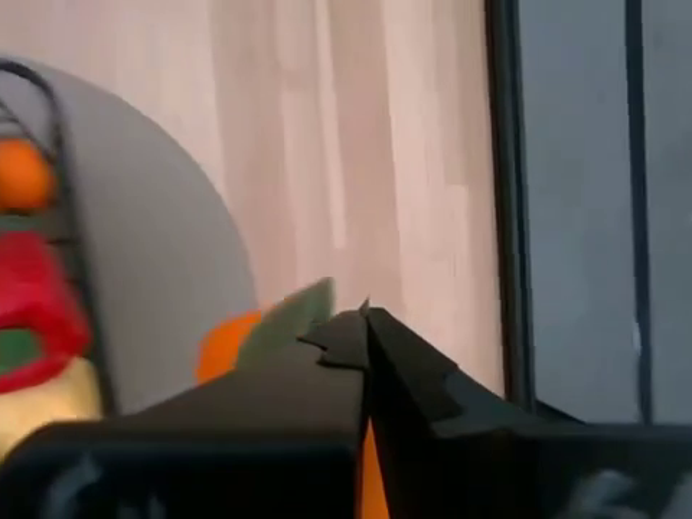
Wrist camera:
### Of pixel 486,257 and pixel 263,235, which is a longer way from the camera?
pixel 486,257

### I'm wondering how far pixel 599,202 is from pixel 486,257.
130.7cm

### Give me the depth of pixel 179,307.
32.8cm

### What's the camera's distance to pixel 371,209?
38.2cm

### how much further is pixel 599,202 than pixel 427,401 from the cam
146.0cm

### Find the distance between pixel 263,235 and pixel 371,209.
9.3cm

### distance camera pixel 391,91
38.3cm

